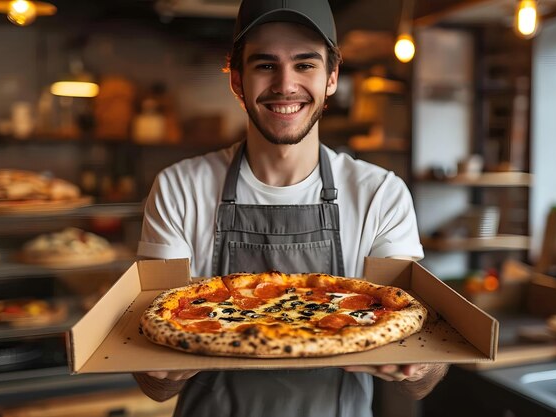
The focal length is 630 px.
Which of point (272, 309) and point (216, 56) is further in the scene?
point (216, 56)

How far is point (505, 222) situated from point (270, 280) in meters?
4.62

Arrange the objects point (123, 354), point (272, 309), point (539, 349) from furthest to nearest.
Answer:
point (539, 349) > point (272, 309) > point (123, 354)

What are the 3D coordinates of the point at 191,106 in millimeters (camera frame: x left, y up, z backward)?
(819, 966, -5947)

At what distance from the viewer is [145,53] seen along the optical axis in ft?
18.8

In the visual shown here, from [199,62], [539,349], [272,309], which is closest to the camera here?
[272,309]

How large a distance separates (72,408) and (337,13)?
14.1 ft

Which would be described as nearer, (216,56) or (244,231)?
(244,231)

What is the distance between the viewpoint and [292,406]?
1828mm

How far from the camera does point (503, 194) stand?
6.10 m

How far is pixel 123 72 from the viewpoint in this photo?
5.68m

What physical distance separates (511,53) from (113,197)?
3.96 meters

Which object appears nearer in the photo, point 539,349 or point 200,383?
point 200,383

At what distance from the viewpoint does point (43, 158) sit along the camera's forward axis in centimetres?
539

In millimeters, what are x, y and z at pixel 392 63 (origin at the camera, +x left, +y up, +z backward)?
(-1107, 1402, -6035)

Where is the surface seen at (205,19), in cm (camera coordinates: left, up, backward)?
(66, 172, -572)

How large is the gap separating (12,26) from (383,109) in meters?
3.36

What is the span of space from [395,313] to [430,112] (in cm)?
483

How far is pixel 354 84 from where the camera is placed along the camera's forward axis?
6.14 m

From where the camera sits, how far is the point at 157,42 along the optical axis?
5.75m

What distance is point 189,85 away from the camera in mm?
5912

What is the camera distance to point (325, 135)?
20.2 feet

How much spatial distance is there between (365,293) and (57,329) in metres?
2.63
